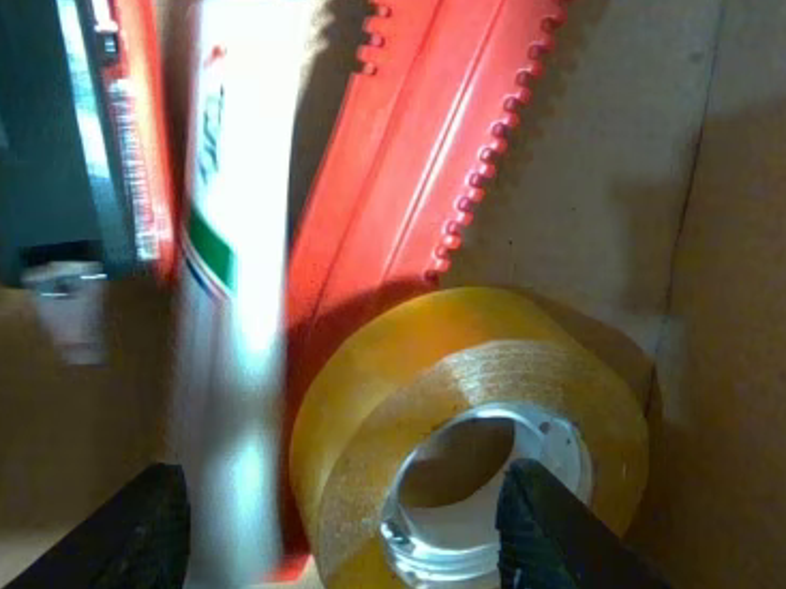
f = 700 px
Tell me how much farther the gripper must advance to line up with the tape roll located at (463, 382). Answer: 0.012 m
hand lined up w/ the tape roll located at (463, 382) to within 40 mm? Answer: yes
